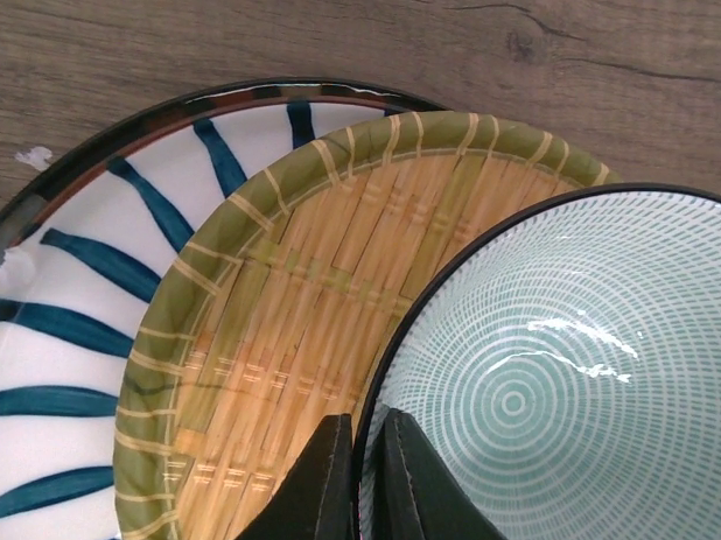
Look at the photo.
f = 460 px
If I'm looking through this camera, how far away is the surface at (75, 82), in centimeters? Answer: ~14.7 centimeters
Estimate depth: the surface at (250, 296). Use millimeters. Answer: ~119 millimeters
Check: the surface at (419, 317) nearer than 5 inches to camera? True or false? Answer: true
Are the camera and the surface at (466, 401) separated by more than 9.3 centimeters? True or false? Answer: true
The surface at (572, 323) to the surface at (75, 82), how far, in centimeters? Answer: ~17.3 centimeters
